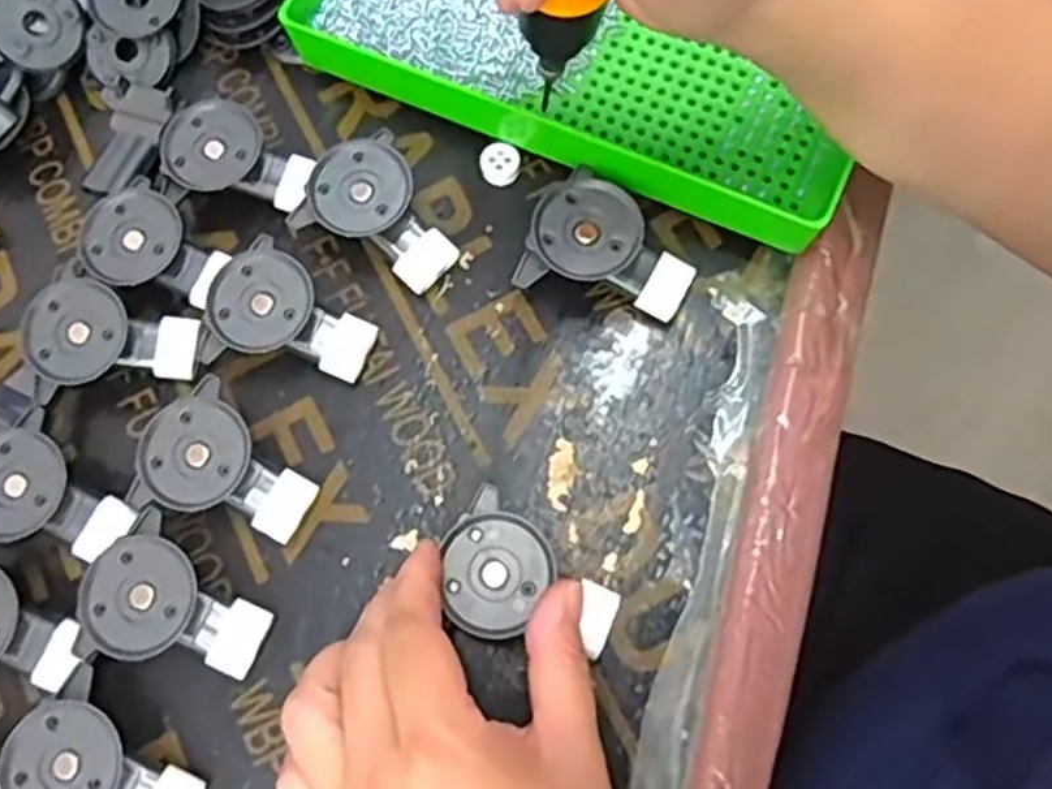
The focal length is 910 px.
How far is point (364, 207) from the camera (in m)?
0.37
